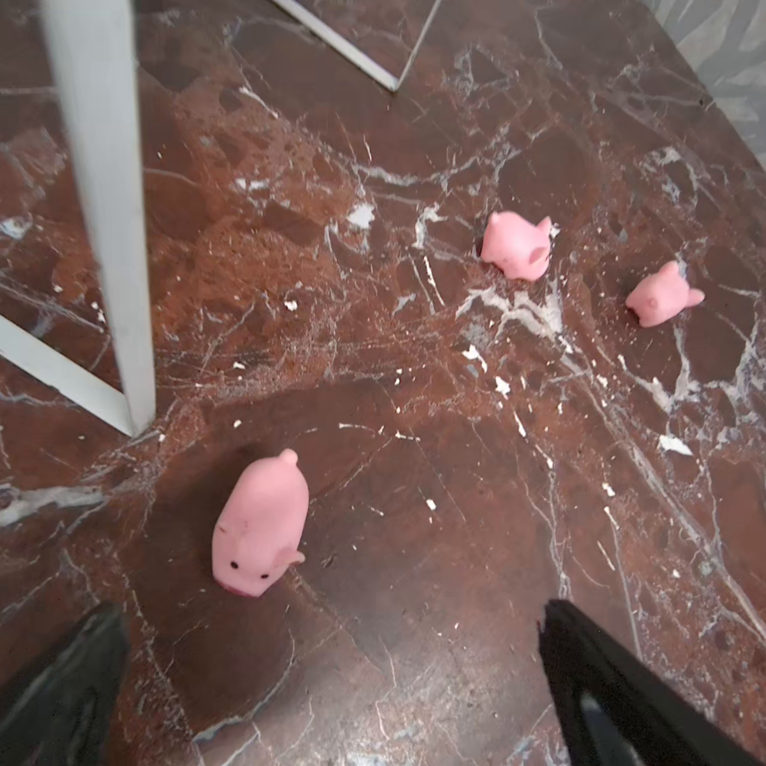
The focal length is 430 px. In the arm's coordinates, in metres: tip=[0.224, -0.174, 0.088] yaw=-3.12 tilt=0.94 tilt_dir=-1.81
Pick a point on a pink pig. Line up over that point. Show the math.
Pink pig: pixel (256, 535)
Spot straight below the gripper: (256, 615)
Error right in the picture ~ -0.006 m
Error up in the picture ~ 0.024 m
Picture right, in the arm's axes = (cos(yaw), sin(yaw)) = (cos(-3.12), sin(-3.12)) = (-1.000, -0.022)
Picture up, in the arm's axes = (-sin(yaw), cos(yaw)) = (0.022, -1.000)
Move = error right * picture right + error up * picture up = -0.006 * (-1.000, -0.022) + 0.024 * (0.022, -1.000) = (0.007, -0.024) m
Target = tip + move = (0.224, -0.174) + (0.007, -0.024) = (0.231, -0.198) m
Length of the move = sqrt(0.007**2 + (-0.024)**2) = 0.025 m
Lined up before moving (within 0.02 m)? 0.025 >= 0.02, so no
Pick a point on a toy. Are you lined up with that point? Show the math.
Toy: pixel (516, 248)
Spot straight below the gripper: (256, 615)
Error right in the picture ~ 0.143 m
Error up in the picture ~ 0.185 m
Picture right, in the arm's axes = (cos(yaw), sin(yaw)) = (cos(-3.12), sin(-3.12)) = (-1.000, -0.022)
Picture up, in the arm's axes = (-sin(yaw), cos(yaw)) = (0.022, -1.000)
Move = error right * picture right + error up * picture up = 0.143 * (-1.000, -0.022) + 0.185 * (0.022, -1.000) = (-0.139, -0.188) m
Target = tip + move = (0.224, -0.174) + (-0.139, -0.188) = (0.085, -0.362) m
Length of the move = sqrt((-0.139)**2 + (-0.188)**2) = 0.234 m
Lined up (within 0.02 m)? 0.234 >= 0.02, so no
